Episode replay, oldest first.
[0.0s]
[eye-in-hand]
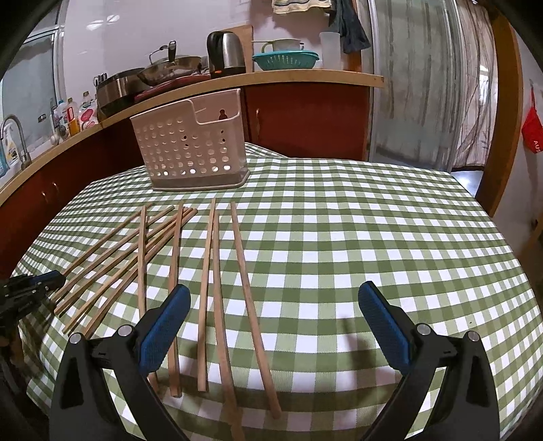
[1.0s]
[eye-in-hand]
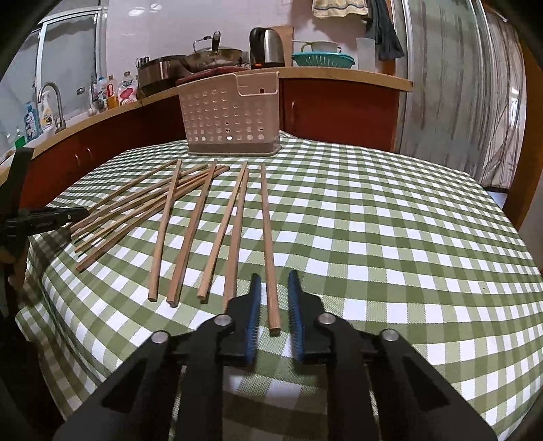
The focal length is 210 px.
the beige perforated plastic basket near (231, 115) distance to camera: 29.9 centimetres.
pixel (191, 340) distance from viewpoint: 6.5 centimetres.
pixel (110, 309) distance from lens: 11.1 centimetres.
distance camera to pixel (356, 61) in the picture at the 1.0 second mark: 72.3 centimetres.
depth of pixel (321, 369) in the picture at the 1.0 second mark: 8.5 centimetres.
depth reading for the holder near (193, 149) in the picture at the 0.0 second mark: 27.2 centimetres.
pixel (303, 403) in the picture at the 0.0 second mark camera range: 9.5 centimetres.
